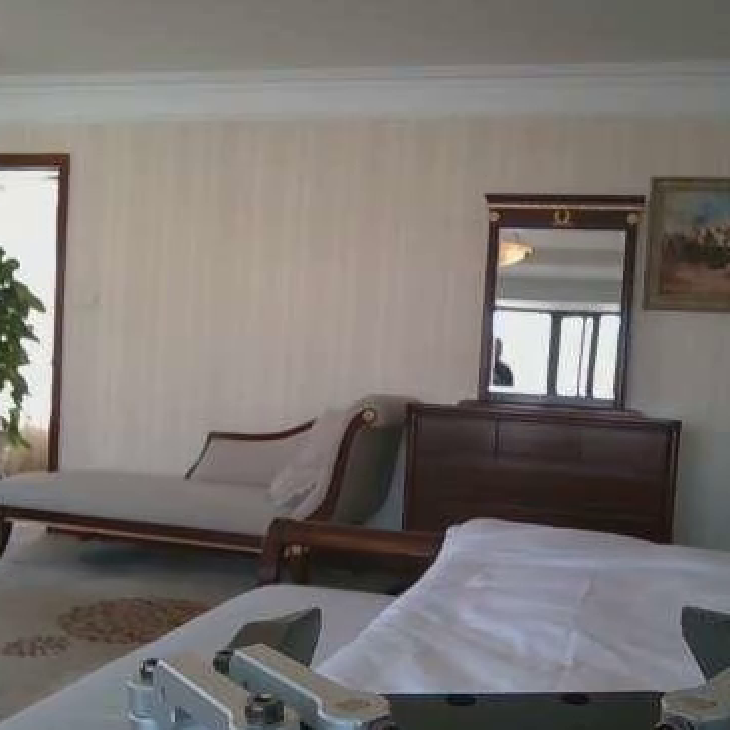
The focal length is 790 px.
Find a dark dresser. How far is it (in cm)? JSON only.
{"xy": [558, 467], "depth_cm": 331.8}
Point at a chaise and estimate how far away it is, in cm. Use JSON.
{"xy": [324, 467], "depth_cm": 330.7}
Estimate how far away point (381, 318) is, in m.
3.92
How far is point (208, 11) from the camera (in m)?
3.30
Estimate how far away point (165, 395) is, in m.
4.17
